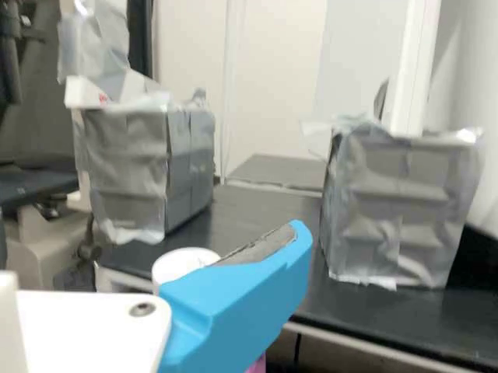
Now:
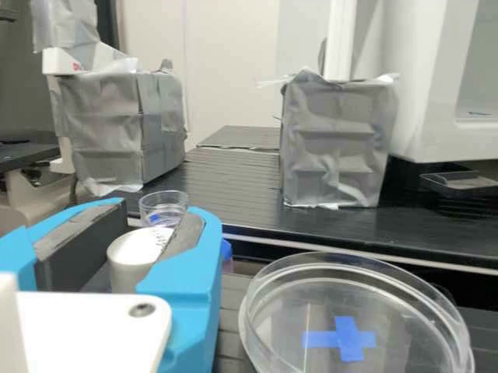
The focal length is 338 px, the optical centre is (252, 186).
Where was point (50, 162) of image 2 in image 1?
[68, 195]
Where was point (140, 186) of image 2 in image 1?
[161, 235]
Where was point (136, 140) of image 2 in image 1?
[161, 183]
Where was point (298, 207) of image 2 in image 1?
[346, 282]
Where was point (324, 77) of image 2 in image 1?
[391, 131]
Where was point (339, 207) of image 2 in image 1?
[397, 285]
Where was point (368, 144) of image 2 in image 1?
[439, 212]
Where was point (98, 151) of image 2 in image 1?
[118, 192]
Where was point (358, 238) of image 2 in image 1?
[431, 344]
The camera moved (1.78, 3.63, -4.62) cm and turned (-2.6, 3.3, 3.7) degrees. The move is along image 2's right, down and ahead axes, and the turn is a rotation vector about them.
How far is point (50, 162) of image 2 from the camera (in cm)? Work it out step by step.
In image 1: (68, 195)
Lens distortion: small
Corrected for the turn = (68, 195) rotated by (2.6, -3.3, -3.7) degrees = (43, 193)
Shift in y = 193 − 162 = 31 px
Pixels from centre = 193 − 186 = 7 px
Depth = (focal length × move down − pixels from centre × move ahead) ÷ shift = (338 × 3.63 − 7 × (-4.62)) ÷ 31 = (1226.94 − (-32.34)) ÷ 31 = 1259.28 ÷ 31 = 40.6 cm
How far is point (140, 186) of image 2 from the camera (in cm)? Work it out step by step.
In image 1: (161, 235)
Lens distortion: small
Corrected for the turn = (161, 235) rotated by (2.6, -3.3, -3.7) degrees = (143, 227)
Shift in y = 227 − 186 = 41 px
Pixels from centre = 227 − 186 = 41 px
Depth = (focal length × move down − pixels from centre × move ahead) ÷ shift = (338 × 3.63 − 41 × (-4.62)) ÷ 41 = (1226.94 − (-189.42)) ÷ 41 = 1416.36 ÷ 41 = 34.5 cm
